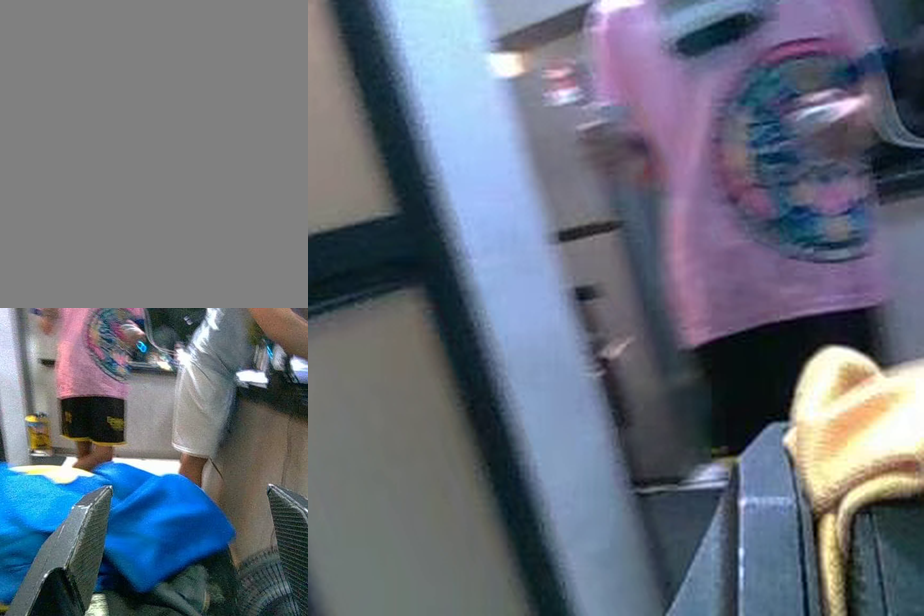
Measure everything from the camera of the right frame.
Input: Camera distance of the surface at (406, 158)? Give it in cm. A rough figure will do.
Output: Somewhere near 106cm.
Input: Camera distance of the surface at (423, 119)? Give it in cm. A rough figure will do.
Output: I'd say 109cm.
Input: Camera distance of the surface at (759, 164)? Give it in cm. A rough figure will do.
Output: It's roughly 121cm from the lens.
